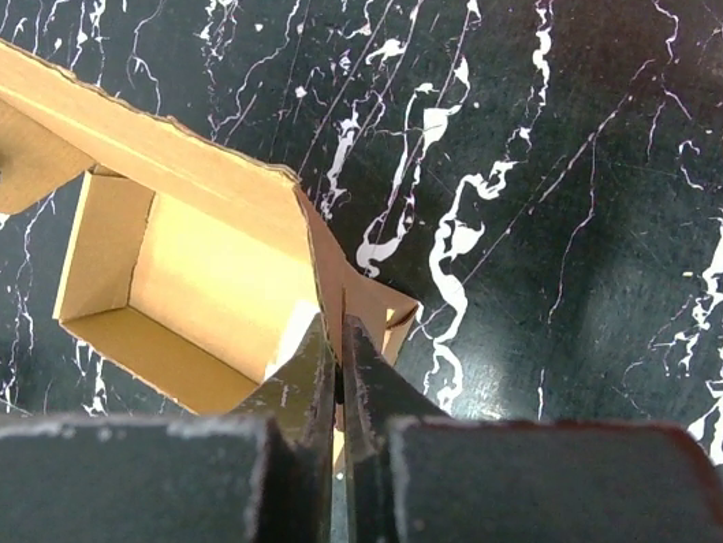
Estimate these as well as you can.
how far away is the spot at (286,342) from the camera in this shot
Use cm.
Roughly 30.4 cm.
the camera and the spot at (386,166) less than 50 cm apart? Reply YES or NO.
YES.
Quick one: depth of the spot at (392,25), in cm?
Roughly 28.4 cm.
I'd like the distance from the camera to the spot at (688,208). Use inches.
Roughly 9.7 in.
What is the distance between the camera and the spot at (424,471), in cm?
Roughly 3.2 cm.
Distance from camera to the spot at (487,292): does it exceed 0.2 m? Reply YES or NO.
YES.
